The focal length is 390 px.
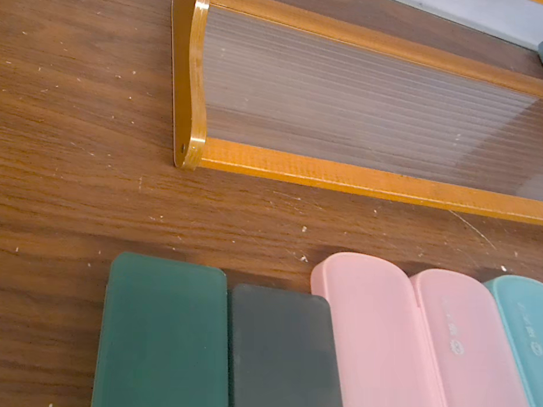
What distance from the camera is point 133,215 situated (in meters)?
0.251

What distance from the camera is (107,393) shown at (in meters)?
0.181

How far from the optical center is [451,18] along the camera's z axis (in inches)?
24.59

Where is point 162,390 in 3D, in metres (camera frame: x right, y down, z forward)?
(-0.057, 0.092, 0.197)

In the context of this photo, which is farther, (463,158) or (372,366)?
(463,158)

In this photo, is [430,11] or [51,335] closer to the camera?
[51,335]

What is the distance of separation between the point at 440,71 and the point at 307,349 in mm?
367

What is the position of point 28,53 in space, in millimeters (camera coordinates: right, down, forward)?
(-183, -107, 263)

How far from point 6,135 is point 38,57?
0.239ft

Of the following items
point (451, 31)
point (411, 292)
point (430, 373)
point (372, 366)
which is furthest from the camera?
point (451, 31)

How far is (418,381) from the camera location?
280 millimetres

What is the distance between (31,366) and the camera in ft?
0.606

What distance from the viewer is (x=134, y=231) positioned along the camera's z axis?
0.248m

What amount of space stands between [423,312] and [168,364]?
19.5cm

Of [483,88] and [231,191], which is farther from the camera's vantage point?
[483,88]

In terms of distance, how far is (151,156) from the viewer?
0.279 meters

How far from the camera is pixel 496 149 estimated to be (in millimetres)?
475

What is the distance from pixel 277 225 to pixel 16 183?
0.188 metres

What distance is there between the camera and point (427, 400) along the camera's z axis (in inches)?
10.87

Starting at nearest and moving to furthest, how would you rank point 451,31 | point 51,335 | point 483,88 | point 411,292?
point 51,335
point 411,292
point 483,88
point 451,31

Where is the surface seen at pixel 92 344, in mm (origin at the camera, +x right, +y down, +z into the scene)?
(-103, 77, 207)

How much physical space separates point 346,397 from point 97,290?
0.523 ft
